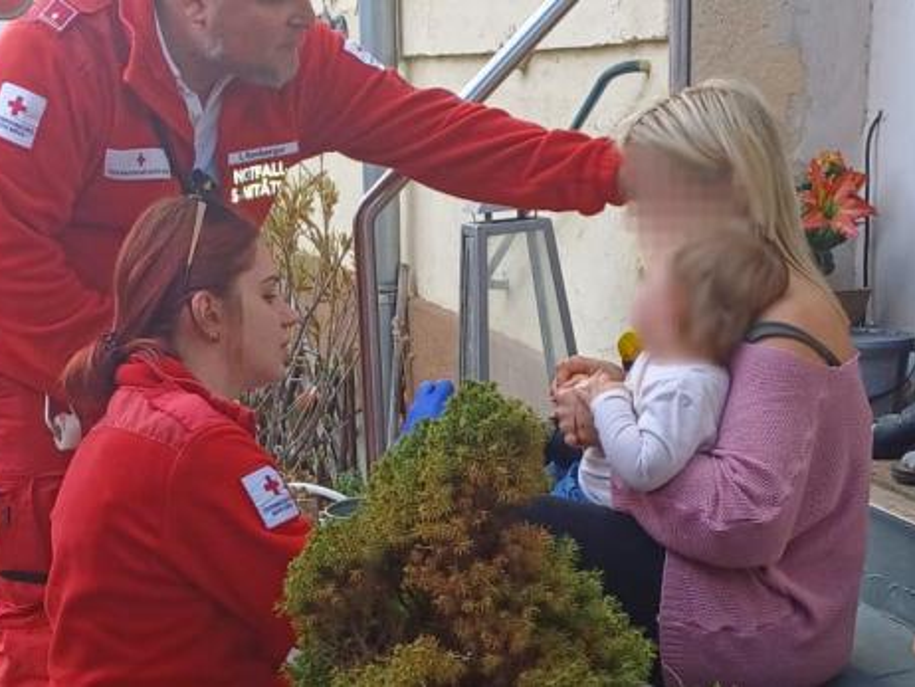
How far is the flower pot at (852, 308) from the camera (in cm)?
326.0
